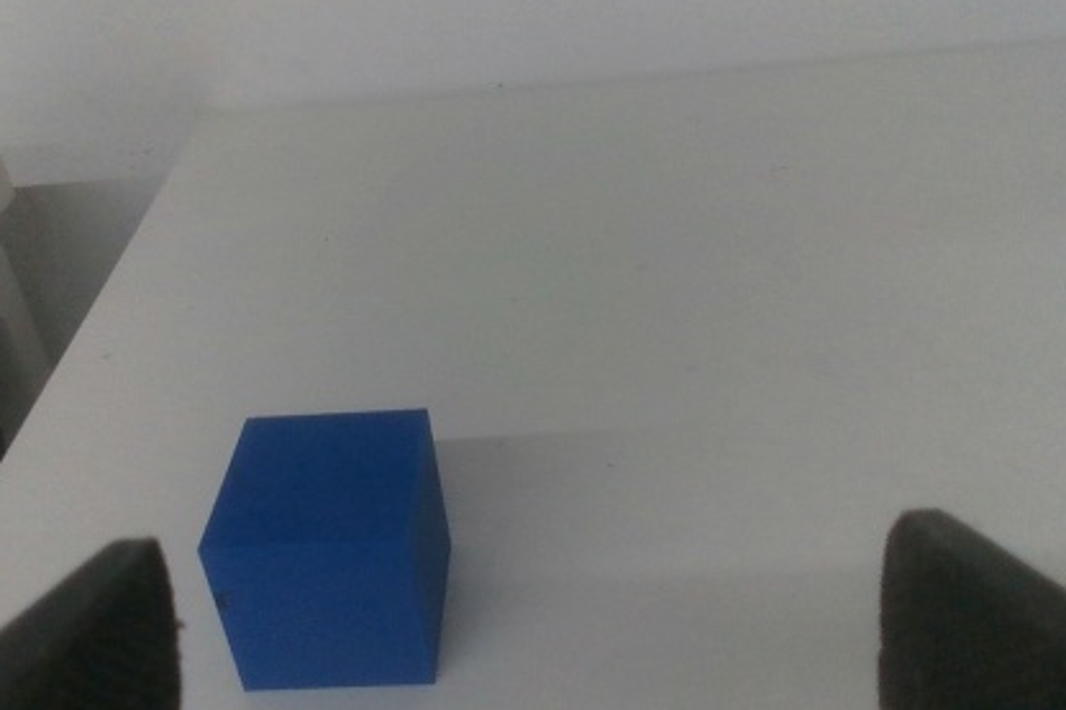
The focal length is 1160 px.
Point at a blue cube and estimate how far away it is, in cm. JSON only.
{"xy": [329, 539], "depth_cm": 25.1}
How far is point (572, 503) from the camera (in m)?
0.33
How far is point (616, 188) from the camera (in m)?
0.50
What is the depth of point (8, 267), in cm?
59.6
